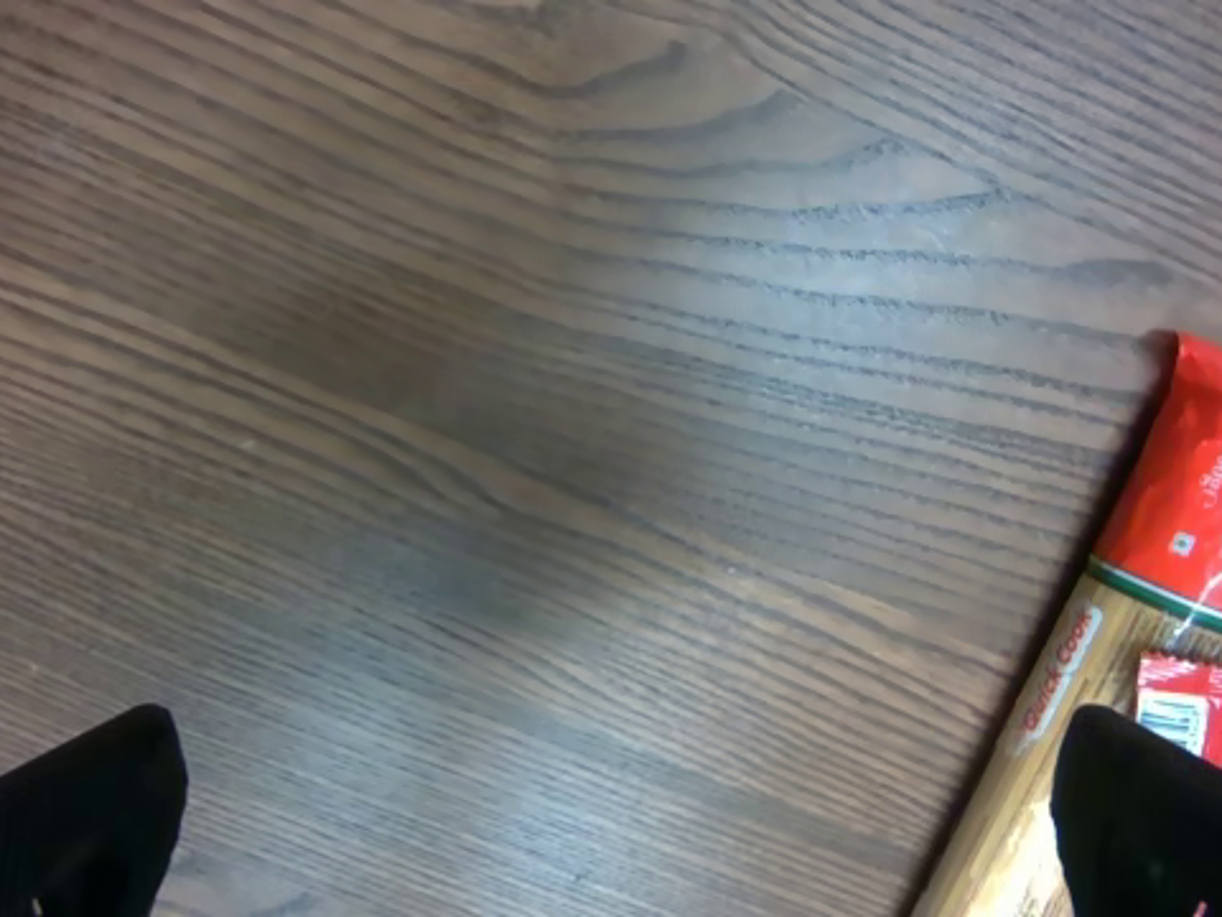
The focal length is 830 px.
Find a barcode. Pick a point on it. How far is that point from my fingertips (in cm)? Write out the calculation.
Where the fingertips would meet: at (598, 753), depth ~ 9.5 cm
Barcode: at (1172, 714), depth ~ 21.4 cm
Ahead = object depth - fingertip depth = 21.4 - 9.5 = 11.9 cm
Right of the fingertips ~ 14.9 cm
Down from the fingertips ~ 3.3 cm
Straight-line distance = sqrt(ahead**2 + right**2 + down**2) = sqrt(11.9**2 + 14.9**2 + 3.3**2) = 19.4 cm
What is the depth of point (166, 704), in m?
0.257
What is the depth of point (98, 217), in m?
0.225
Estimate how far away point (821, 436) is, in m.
0.237
